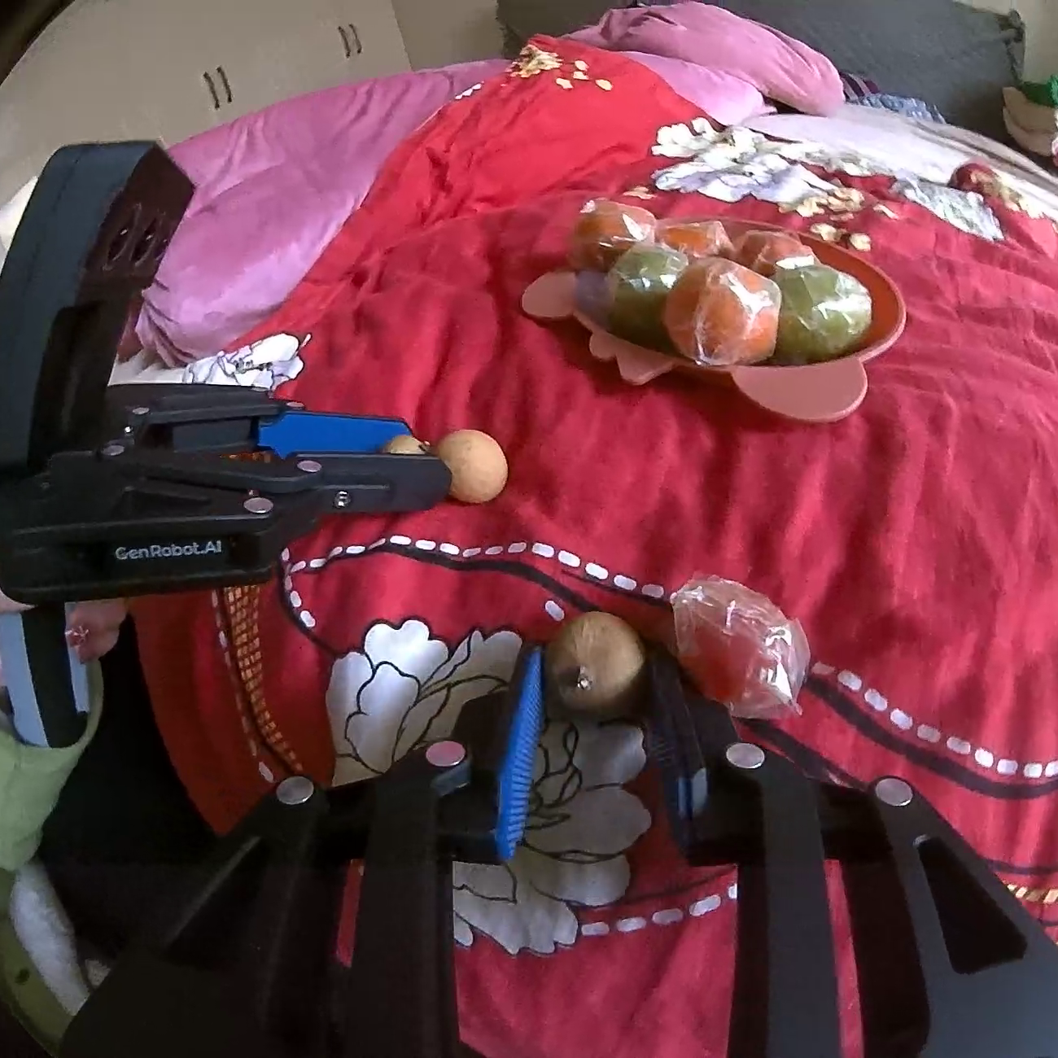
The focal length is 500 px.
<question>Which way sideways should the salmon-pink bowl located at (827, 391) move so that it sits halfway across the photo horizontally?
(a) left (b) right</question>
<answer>a</answer>
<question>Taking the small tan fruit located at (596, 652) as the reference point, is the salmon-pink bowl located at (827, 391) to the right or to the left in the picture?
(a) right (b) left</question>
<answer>a</answer>
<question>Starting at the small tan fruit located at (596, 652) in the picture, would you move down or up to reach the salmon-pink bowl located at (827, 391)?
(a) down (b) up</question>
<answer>b</answer>
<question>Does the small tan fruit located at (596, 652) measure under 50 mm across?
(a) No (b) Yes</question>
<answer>b</answer>
